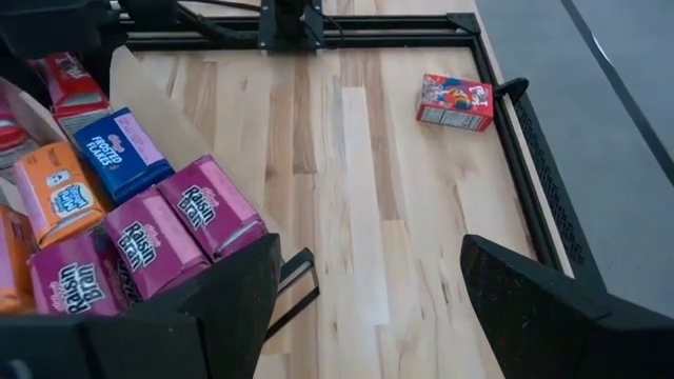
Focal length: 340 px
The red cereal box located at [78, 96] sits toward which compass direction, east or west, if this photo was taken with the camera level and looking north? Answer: west
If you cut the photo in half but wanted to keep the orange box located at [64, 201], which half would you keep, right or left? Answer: left
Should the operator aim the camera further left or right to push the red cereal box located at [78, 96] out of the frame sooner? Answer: right
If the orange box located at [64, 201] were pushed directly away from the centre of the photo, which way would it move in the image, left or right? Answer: left
